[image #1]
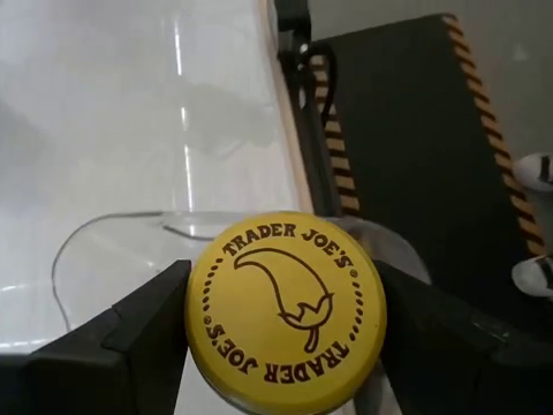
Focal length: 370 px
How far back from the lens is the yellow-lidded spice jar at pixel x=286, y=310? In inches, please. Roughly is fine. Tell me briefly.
It's 3 inches away.
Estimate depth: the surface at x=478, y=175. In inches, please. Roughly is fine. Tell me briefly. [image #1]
Somewhere near 43 inches.
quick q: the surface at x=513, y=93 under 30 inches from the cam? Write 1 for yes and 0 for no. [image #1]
0
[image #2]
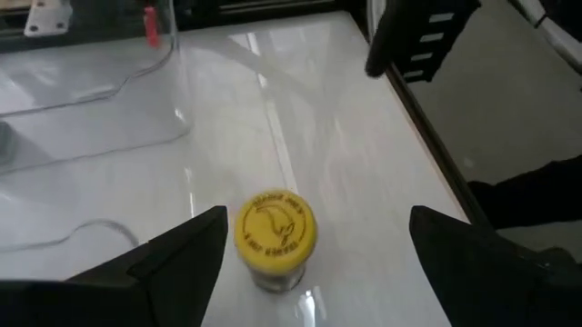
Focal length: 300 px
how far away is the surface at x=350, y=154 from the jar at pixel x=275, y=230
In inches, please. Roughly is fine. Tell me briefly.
About 7 inches.
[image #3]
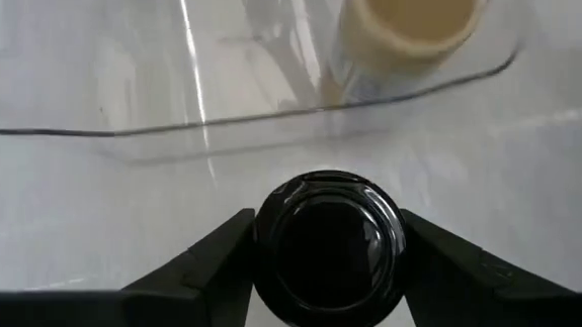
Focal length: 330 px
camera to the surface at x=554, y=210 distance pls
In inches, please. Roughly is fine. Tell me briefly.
It's roughly 10 inches from the lens.
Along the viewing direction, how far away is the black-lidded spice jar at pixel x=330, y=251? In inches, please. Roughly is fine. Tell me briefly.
About 3 inches.
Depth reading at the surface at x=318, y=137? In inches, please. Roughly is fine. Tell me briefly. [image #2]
The surface at x=318, y=137 sits about 13 inches away.
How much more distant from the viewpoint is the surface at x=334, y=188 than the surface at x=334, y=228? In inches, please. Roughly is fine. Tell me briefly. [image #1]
8 inches more distance.
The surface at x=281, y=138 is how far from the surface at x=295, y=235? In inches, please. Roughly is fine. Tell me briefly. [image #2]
approx 7 inches
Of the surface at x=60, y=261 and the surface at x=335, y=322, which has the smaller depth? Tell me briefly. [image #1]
The surface at x=335, y=322 is nearer the lens.
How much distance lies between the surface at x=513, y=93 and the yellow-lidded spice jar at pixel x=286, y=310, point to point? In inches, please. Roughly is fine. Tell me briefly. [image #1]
That's roughly 53 inches.
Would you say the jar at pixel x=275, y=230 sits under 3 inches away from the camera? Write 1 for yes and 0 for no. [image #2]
0
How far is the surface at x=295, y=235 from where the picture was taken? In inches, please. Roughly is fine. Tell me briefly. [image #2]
Close to 7 inches.
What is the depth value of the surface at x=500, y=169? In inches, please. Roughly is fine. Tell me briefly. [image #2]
Somewhere near 52 inches.
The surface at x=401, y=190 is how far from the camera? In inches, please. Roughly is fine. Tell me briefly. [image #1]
I'd say 43 inches.
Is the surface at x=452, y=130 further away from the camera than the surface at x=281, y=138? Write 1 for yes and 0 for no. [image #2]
1
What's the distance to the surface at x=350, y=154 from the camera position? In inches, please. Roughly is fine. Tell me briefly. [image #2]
13 inches, roughly.
